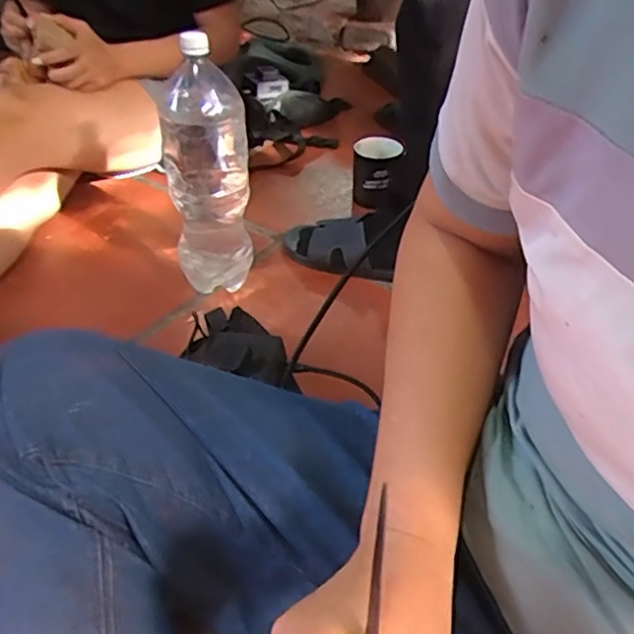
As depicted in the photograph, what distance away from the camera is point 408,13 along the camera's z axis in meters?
0.707

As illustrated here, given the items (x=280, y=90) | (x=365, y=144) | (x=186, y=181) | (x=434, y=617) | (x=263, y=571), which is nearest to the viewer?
(x=434, y=617)

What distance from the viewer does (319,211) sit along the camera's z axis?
3.538ft

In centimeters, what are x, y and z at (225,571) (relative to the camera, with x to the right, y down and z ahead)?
(-6.0, 16.8, 39.5)

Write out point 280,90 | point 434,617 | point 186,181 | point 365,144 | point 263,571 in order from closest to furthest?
point 434,617
point 263,571
point 186,181
point 365,144
point 280,90

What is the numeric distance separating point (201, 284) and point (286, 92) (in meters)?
0.544

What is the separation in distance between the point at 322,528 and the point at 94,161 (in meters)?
0.789

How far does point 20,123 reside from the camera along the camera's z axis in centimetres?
81.6

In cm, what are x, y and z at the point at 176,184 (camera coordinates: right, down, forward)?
(-18.0, -17.0, 76.9)

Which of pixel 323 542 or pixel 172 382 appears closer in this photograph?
pixel 323 542

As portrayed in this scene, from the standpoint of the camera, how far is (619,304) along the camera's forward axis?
20.2 cm

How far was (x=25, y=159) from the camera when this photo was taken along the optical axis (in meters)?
0.860

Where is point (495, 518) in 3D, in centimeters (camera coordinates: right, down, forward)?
(8.8, 9.9, 29.5)

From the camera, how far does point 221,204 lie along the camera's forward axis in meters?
0.752

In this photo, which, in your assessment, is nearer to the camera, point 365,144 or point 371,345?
point 371,345

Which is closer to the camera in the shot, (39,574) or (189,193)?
(39,574)

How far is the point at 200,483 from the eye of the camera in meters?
0.370

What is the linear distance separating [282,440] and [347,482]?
0.158ft

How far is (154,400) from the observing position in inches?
15.33

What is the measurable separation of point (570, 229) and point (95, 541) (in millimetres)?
304

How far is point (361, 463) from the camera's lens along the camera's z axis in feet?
1.259

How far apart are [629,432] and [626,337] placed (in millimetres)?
33
